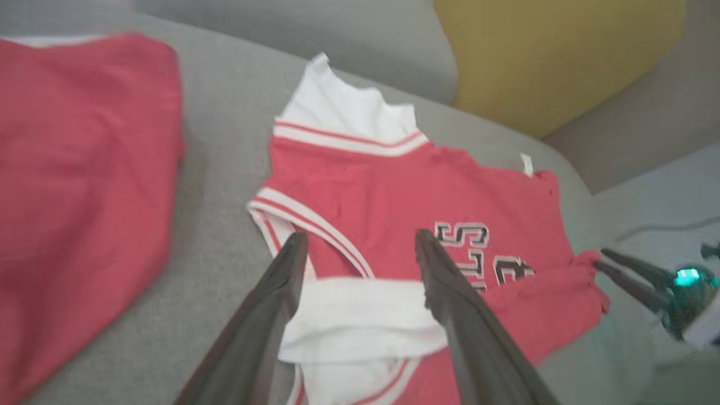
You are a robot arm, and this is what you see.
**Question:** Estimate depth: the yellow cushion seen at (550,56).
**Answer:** About 49.4 centimetres from the camera.

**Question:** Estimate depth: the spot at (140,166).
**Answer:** About 13.3 centimetres from the camera.

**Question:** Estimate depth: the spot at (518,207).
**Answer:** About 33.7 centimetres from the camera.

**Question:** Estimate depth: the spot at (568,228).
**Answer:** About 41.8 centimetres from the camera.

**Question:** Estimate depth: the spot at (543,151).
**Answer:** About 55.0 centimetres from the camera.

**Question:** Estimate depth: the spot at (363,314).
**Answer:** About 17.9 centimetres from the camera.

